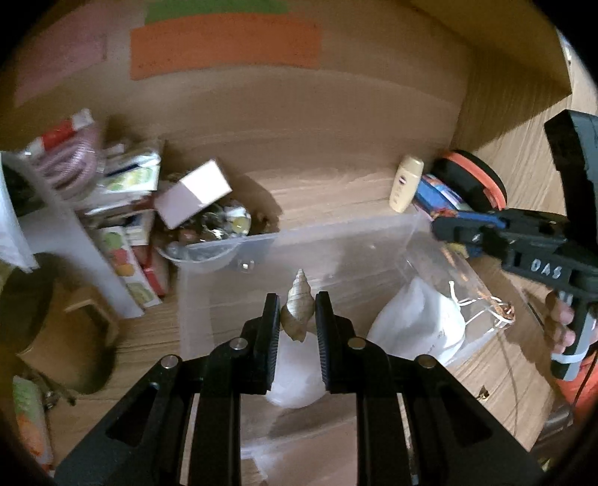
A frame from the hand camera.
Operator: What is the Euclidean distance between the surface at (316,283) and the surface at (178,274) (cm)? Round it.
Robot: 16 centimetres
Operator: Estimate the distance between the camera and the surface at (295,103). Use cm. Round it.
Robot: 24 centimetres
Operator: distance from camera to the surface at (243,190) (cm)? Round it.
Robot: 29 centimetres
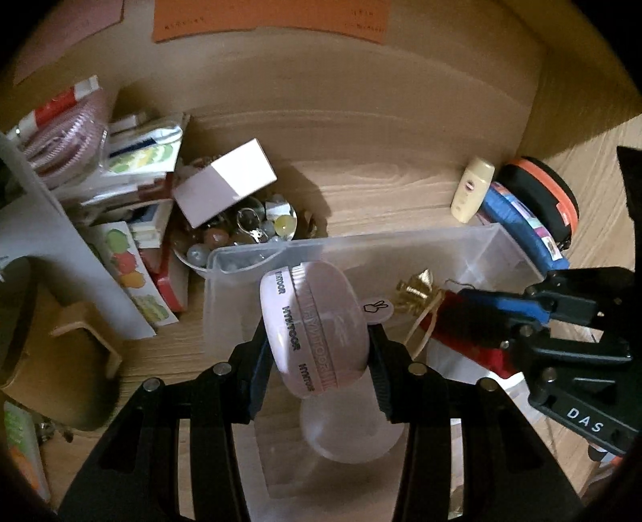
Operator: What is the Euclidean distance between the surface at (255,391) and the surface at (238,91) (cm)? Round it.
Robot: 22 centimetres
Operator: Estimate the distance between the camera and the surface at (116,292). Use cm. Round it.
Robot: 12 centimetres
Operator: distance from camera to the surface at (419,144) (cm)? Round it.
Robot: 26 centimetres
